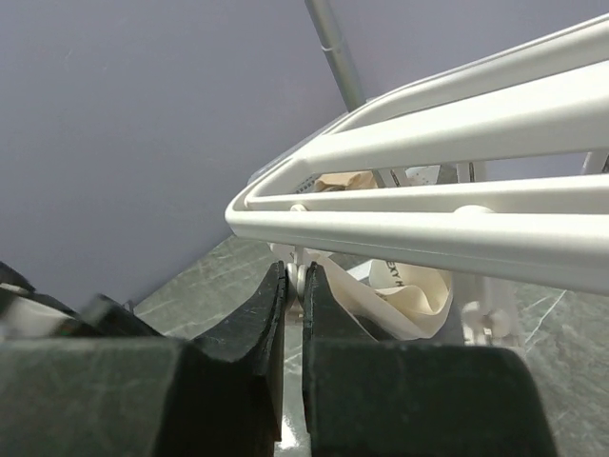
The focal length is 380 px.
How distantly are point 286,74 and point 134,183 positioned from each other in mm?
371

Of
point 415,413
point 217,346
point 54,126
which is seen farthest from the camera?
point 54,126

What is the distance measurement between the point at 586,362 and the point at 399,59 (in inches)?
20.90

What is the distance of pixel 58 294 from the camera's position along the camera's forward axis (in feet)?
2.501

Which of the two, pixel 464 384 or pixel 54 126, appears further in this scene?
pixel 54 126

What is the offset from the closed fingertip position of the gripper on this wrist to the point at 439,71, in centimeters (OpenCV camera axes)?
(20.5, -26.1, 43.4)

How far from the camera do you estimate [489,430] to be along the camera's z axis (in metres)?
0.029

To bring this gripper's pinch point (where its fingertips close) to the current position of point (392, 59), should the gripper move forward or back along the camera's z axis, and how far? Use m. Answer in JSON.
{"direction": "forward", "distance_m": 0.522}

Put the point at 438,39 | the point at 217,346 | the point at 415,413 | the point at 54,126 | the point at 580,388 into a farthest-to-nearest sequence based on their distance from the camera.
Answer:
the point at 54,126, the point at 438,39, the point at 580,388, the point at 217,346, the point at 415,413

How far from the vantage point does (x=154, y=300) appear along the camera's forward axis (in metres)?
0.827

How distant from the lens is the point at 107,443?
0.094 ft

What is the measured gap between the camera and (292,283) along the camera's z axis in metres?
0.128

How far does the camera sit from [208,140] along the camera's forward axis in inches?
29.55

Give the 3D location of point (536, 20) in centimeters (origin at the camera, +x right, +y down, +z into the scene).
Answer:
(24.0, -22.1, 39.6)

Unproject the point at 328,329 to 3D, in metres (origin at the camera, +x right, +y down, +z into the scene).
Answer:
(0.004, 0.023, 0.083)

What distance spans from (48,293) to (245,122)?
53.2cm

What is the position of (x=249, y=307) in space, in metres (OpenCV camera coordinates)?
(-0.016, 0.021, 0.098)

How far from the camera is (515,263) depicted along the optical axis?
0.077 m

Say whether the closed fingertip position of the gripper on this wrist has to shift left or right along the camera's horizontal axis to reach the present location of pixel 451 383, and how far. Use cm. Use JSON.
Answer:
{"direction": "right", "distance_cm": 1.7}

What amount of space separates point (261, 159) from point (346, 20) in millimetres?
326

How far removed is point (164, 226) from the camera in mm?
796

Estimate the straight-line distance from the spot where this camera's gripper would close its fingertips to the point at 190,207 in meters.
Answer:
0.704

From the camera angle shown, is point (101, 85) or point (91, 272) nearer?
point (101, 85)

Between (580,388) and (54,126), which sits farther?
(54,126)

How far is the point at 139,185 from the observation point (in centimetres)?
72.9

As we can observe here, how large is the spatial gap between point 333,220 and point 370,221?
0.014 meters

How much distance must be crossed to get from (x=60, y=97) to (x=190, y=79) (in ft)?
0.693
